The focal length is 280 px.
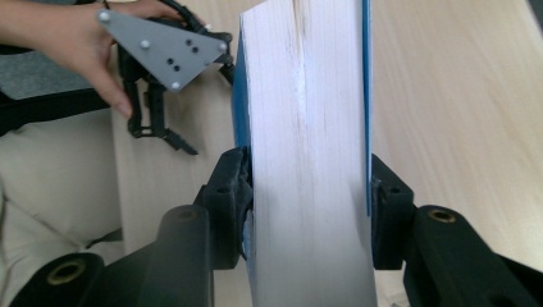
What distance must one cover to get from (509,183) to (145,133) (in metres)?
0.431

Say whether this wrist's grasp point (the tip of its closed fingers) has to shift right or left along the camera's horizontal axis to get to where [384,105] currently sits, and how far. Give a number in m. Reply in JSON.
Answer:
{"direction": "right", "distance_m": 0.136}

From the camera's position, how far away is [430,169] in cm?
34.0

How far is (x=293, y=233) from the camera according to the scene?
0.082 meters

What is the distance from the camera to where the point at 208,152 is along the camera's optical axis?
0.326 metres

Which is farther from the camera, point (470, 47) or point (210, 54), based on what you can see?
point (470, 47)

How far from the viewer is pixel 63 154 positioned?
366mm

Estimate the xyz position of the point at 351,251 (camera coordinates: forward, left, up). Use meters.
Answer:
(0.081, -0.023, -0.029)

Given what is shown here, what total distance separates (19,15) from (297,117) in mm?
280

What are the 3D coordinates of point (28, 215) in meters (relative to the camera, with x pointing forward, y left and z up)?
(0.340, 0.298, -0.077)

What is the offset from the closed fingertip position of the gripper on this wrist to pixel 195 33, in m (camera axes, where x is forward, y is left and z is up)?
(0.104, 0.068, 0.100)

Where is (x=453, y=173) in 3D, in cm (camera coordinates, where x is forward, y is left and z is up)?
(34.2, -22.6, -2.5)

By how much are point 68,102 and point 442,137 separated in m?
0.574

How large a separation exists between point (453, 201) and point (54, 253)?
1.640ft

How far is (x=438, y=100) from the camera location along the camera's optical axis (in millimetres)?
361

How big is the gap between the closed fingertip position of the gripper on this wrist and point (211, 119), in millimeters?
242

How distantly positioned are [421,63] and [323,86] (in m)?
0.357

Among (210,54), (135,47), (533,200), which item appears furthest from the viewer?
(533,200)

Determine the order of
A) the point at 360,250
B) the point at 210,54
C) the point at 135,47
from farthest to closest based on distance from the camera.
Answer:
1. the point at 210,54
2. the point at 135,47
3. the point at 360,250

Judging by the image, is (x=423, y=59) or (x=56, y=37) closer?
(x=56, y=37)

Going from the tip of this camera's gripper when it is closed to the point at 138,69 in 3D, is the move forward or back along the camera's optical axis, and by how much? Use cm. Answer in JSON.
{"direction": "forward", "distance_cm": 13.5}

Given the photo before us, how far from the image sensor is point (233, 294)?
29.4 centimetres

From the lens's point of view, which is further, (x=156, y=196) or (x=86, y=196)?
(x=86, y=196)

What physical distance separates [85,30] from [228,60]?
0.131 meters

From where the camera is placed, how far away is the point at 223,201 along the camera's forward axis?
0.238 feet

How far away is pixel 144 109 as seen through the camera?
306mm

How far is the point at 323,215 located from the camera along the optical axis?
8.2cm
